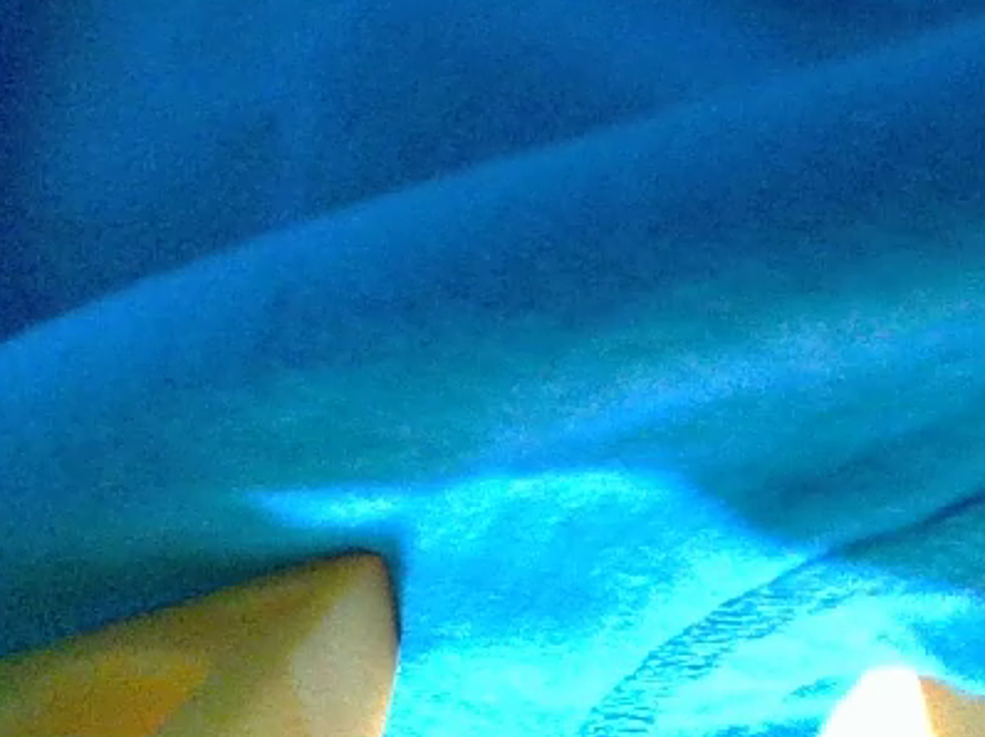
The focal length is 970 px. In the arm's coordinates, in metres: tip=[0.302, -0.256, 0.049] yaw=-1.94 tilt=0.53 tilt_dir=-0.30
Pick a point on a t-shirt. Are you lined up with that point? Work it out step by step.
T-shirt: pixel (662, 706)
Going straight down, the gripper lands at: (651, 612)
Error right in the image ≈ 0.001 m
Error up in the image ≈ -0.006 m
Image right, in the arm's axes = (cos(yaw), sin(yaw)) = (cos(-1.94), sin(-1.94)) = (-0.361, -0.933)
Image up, in the arm's axes = (-sin(yaw), cos(yaw)) = (0.933, -0.361)
Move = error right × image right + error up × image up = 0.001 × (-0.361, -0.933) + (-0.006) × (0.933, -0.361) = (-0.006, 0.001) m
New position = tip + move = (0.302, -0.256) + (-0.006, 0.001) = (0.296, -0.255) m
Distance to move = √((-0.006)² + 0.001²) = 0.006 m
Lined up (within 0.02 m)? 0.006 < 0.02, so yes
